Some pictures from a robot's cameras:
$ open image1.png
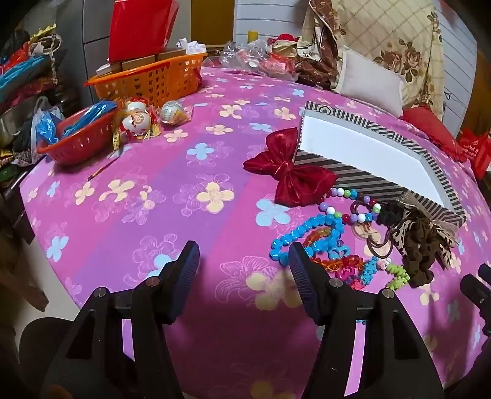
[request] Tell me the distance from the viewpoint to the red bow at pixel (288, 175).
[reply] 20.1 cm
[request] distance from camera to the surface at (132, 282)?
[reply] 12.7 cm
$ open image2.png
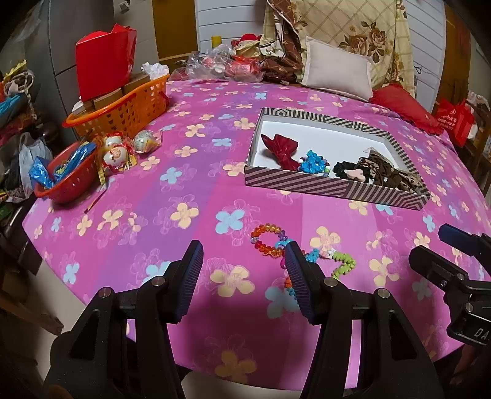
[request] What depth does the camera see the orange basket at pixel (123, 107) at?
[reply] 32.5 cm
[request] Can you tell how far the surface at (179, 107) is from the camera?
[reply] 51.6 cm
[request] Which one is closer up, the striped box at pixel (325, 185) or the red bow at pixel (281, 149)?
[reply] The striped box
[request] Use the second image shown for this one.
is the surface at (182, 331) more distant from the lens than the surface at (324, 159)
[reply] No
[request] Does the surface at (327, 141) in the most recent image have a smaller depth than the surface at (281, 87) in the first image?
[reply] Yes
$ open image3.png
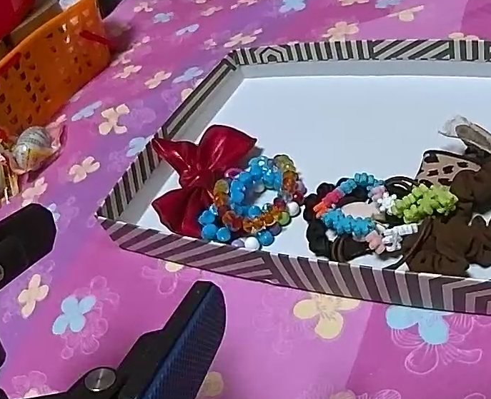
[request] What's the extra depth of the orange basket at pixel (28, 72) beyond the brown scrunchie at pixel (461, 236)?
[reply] 34.0 cm
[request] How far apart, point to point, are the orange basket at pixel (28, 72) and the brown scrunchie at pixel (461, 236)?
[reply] 56.9 cm
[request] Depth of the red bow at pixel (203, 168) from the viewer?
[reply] 33.3 cm
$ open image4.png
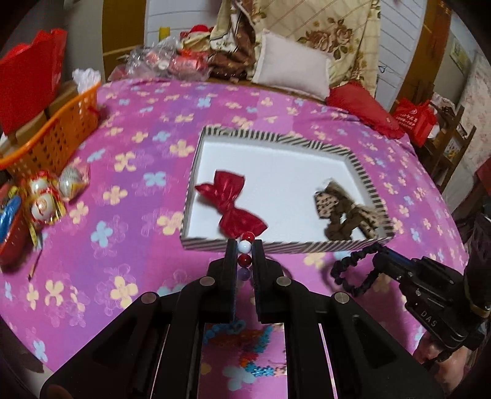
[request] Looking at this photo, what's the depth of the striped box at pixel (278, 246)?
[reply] 21.4 cm
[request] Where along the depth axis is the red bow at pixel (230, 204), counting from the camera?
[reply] 24.8 cm
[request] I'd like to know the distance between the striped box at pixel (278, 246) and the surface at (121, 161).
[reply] 29.6 cm
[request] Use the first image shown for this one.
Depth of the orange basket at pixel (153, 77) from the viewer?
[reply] 29.4 cm
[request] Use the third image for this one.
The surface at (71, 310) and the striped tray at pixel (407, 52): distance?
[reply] 34.4 cm
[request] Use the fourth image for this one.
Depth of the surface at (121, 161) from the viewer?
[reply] 28.6 cm
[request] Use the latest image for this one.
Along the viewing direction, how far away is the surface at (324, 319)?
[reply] 6.0 cm
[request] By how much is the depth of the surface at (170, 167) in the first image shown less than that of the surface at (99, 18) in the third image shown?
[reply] 38.9 cm
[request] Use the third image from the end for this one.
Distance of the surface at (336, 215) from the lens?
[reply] 23.6 cm
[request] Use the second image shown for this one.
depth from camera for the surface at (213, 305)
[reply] 16.7 cm
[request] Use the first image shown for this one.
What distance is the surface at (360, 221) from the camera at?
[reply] 16.9 cm
